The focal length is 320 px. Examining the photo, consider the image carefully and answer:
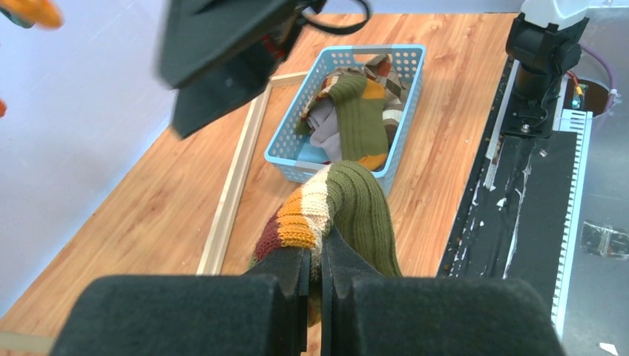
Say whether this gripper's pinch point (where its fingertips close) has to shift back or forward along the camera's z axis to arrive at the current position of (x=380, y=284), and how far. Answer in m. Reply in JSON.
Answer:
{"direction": "back", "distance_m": 0.115}

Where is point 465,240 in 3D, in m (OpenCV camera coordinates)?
(0.203, 0.083, 0.446)

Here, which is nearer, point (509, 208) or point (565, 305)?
point (565, 305)

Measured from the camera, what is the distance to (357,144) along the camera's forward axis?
511 millimetres

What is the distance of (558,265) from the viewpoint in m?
0.394

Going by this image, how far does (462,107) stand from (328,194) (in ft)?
1.762

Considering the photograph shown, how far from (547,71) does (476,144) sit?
139mm

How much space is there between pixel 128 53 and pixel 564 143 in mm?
858

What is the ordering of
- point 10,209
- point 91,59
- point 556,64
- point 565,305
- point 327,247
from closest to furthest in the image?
point 327,247 → point 565,305 → point 556,64 → point 10,209 → point 91,59

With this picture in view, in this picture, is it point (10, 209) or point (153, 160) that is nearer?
point (10, 209)

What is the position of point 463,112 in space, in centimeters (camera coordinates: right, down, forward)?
(25.7, -12.3, 56.9)

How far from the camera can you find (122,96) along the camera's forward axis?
713 mm

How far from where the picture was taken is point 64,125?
0.635 m

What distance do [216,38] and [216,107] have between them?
0.334 feet

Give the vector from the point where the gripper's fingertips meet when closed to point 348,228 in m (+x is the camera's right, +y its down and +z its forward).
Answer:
(0.014, 0.004, 0.001)

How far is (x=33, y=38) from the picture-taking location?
565 millimetres

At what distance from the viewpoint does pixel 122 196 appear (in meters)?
0.704

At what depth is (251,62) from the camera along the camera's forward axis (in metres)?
0.241

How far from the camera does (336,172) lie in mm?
143

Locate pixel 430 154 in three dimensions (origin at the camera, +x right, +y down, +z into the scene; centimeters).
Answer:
(18.7, -4.5, 54.1)

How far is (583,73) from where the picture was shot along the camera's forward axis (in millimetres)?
541

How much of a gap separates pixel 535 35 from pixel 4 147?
2.886ft

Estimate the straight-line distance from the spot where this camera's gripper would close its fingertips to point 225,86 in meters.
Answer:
0.150

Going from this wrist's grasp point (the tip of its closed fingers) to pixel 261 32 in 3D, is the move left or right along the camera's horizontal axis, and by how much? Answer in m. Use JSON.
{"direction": "left", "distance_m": 0.028}

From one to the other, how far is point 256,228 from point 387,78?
0.363 metres

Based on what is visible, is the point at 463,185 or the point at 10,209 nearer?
the point at 463,185

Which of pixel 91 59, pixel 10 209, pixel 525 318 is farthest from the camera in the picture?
pixel 91 59
